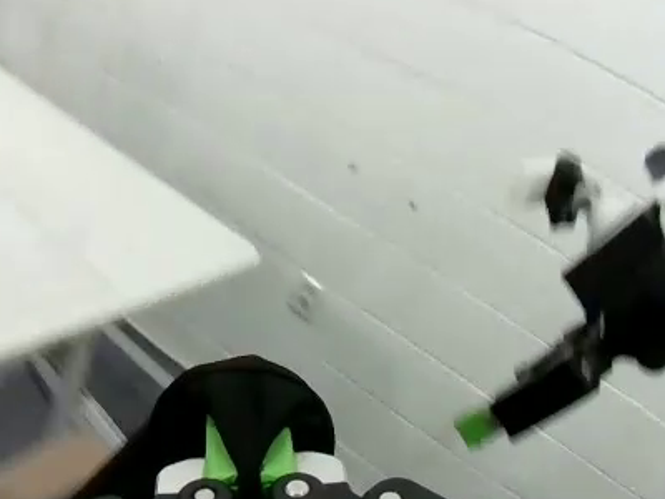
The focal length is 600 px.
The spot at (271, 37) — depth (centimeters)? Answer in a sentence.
Along the camera's viewing axis, the spot at (271, 37) is 149.8 cm out.
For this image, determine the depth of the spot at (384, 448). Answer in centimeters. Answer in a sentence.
The distance between the lens and the spot at (384, 448) is 161.8 cm.
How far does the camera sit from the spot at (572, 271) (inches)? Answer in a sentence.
Seen from the camera, the spot at (572, 271) lies at a depth of 13.9 in.
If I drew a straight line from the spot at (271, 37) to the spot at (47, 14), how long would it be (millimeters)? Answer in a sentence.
In the real scene, the spot at (271, 37) and the spot at (47, 14) are separated by 1035 mm, point to point.
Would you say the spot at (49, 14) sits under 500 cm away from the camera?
Yes.
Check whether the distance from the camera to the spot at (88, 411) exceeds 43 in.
Yes.
